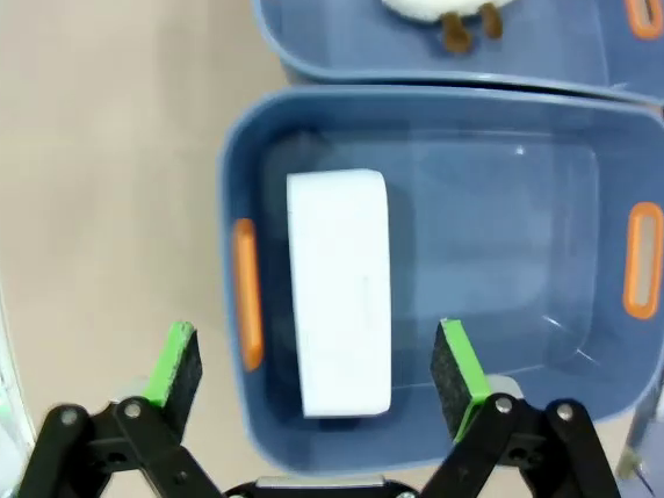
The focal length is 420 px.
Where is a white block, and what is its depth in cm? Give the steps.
Location: (338, 208)
Opposite edges: (293, 295), (391, 291)
Span in the image = √((391 - 293)² + (295 - 291)²) = 98 px
Real span ≈ 4.9 cm
Distance = focal length · real span / span in the image = 420 · 4.9 / 98 = 21.0 cm
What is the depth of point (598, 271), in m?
0.28
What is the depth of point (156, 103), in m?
0.28
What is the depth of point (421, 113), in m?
0.22
